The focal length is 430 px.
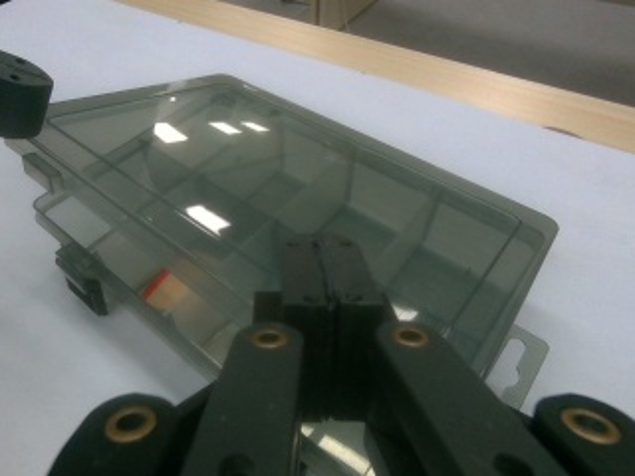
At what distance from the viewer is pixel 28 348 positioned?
19.2 centimetres

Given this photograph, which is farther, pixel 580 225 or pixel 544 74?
pixel 544 74

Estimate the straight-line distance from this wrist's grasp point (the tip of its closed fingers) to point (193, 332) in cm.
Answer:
10.5

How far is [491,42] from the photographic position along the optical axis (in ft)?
6.026

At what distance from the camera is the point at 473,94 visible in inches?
14.97

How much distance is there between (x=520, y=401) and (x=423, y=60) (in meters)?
0.325

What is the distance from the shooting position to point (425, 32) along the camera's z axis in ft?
6.171

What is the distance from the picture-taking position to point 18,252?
22.8 cm

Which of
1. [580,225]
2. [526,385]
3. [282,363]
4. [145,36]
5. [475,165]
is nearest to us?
[282,363]

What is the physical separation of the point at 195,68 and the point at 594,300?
325mm

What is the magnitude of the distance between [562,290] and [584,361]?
38mm

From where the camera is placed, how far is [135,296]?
0.187m

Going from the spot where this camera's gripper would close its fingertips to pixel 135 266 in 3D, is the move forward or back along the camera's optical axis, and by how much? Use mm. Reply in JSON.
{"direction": "forward", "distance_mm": 82}

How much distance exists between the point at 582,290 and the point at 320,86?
22.7 cm

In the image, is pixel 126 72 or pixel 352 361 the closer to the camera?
pixel 352 361

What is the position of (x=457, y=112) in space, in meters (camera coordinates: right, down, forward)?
(0.101, -0.092, 0.324)

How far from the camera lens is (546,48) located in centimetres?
181.6

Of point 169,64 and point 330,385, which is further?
point 169,64

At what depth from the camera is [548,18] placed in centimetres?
198.7

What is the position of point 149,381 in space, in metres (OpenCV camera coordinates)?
(-0.075, 0.064, 0.186)

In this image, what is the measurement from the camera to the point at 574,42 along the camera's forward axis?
185.3 cm

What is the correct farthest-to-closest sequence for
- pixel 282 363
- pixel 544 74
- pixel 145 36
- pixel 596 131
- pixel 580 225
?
pixel 544 74, pixel 145 36, pixel 596 131, pixel 580 225, pixel 282 363

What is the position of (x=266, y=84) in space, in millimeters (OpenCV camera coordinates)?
(-41, -124, 344)

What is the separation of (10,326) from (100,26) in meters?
0.333

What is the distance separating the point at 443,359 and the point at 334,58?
39.7 centimetres

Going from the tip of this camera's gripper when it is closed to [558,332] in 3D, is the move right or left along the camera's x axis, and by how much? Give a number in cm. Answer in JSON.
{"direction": "right", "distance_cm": 11.4}

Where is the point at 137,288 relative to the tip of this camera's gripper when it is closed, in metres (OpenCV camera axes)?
(-0.082, 0.017, 0.082)
